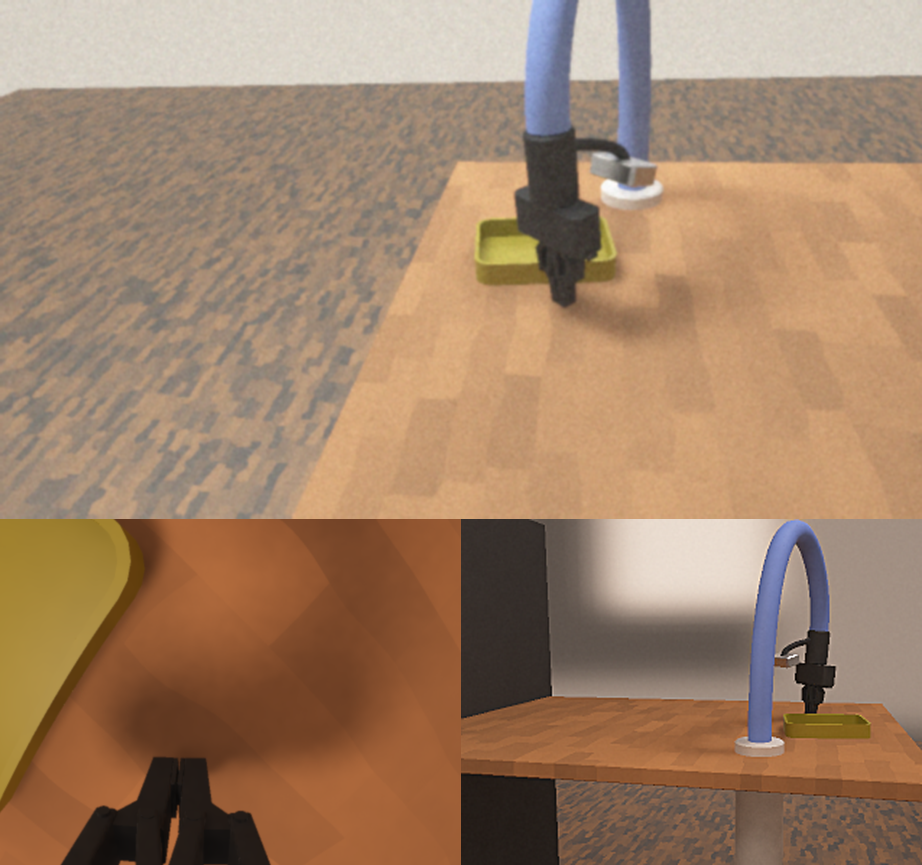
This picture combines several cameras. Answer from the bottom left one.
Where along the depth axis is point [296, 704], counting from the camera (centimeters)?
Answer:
15.0cm
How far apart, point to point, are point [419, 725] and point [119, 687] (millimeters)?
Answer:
154mm
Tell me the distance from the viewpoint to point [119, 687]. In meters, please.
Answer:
0.140m
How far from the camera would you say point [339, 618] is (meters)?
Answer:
0.141m
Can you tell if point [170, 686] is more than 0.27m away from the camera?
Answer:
no
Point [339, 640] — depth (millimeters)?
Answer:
143mm
